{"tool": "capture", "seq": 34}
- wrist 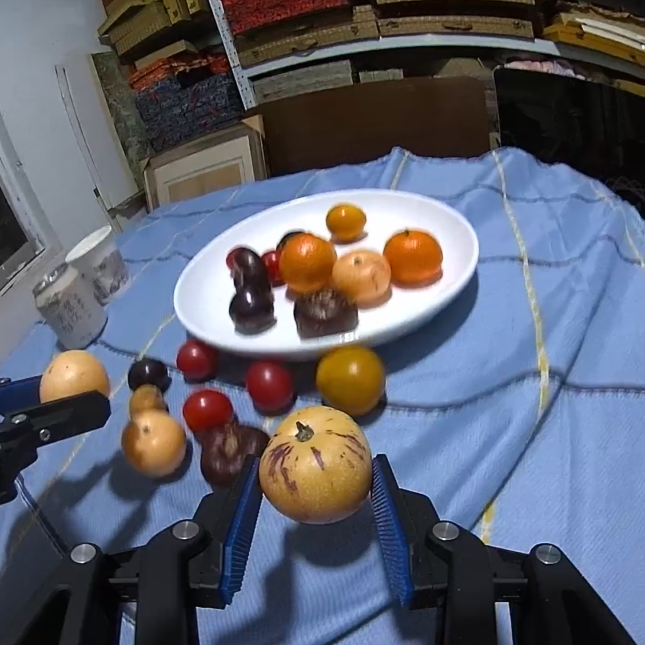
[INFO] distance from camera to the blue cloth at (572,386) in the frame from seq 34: 170 mm
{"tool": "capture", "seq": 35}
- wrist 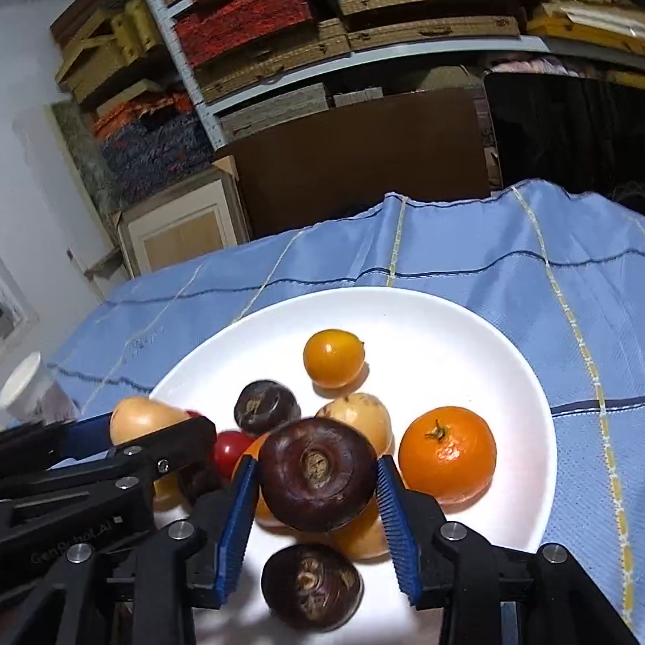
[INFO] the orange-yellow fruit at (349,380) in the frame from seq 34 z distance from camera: 179 mm
